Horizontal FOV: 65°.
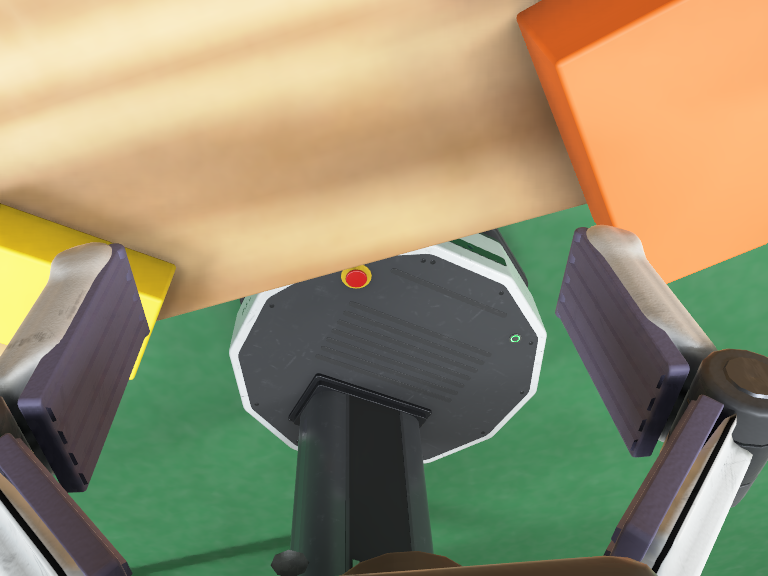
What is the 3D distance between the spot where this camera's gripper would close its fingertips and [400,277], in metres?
0.806

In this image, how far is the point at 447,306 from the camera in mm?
983

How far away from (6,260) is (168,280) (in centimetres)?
6.7

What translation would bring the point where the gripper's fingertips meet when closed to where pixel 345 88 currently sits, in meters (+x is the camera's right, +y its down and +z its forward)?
(-0.010, -0.081, 0.115)

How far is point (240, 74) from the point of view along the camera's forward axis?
24.5 centimetres

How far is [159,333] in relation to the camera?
1.329 metres

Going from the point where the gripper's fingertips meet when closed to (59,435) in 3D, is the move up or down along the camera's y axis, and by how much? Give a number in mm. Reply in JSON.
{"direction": "down", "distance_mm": 26}

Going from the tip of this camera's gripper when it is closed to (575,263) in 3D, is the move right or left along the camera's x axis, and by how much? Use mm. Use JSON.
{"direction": "right", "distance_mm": 49}

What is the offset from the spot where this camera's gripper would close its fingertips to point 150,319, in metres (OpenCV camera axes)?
(-0.105, 0.017, 0.149)

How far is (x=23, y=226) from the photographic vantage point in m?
0.272

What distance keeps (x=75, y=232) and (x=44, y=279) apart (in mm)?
28

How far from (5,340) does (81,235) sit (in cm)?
6.4

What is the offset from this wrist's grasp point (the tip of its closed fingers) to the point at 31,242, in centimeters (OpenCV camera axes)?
(-15.1, -1.8, 13.1)

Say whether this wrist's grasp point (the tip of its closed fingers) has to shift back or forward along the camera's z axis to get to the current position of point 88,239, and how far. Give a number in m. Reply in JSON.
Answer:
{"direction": "forward", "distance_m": 0.149}

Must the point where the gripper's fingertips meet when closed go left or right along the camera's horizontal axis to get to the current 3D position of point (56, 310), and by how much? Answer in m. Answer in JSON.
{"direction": "left", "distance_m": 0.052}

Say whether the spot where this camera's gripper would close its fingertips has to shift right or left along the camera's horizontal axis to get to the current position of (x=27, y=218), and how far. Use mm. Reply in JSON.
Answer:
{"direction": "left", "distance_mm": 158}

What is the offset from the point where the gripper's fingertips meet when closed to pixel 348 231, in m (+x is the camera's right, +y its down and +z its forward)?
(-0.011, -0.025, 0.159)

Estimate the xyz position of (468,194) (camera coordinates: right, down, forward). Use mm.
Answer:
(40, -44, 285)

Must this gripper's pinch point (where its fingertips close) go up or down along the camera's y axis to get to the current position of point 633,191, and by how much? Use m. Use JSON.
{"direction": "up", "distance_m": 0.033}

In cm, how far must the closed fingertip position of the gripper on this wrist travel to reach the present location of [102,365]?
5.5
